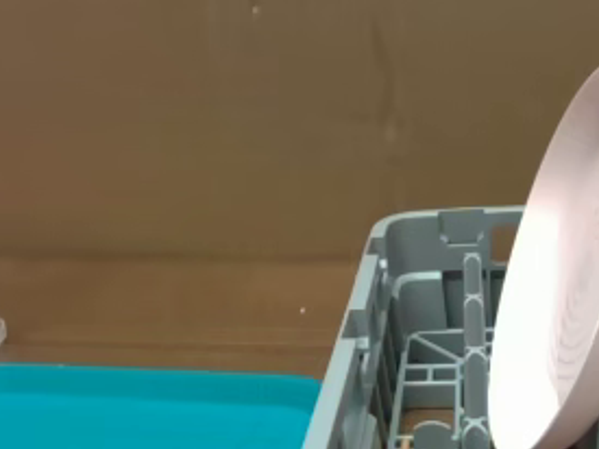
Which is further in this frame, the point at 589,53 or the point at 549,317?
the point at 589,53

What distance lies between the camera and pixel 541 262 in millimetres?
371

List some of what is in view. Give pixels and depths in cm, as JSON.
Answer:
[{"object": "cardboard wall", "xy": [157, 42], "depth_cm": 63.3}]

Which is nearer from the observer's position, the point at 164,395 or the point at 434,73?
the point at 164,395

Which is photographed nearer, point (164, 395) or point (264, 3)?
point (164, 395)

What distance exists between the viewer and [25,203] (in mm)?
751

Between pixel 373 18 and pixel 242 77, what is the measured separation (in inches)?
4.88

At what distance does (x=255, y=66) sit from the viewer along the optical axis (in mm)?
610

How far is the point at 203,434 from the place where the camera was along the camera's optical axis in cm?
43.1

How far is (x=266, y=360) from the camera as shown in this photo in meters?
0.504

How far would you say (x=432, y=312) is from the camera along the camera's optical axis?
0.456m

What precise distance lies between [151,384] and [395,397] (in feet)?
0.552

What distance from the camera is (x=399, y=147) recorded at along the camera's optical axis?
59.1 cm

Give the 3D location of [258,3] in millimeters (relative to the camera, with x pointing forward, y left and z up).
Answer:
(590, 30, 175)

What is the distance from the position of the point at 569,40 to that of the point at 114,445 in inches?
16.53

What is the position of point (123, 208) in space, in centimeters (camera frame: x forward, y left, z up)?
(71.3, 16.4, 1.4)

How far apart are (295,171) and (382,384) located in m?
0.292

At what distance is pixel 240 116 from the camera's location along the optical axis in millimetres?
632
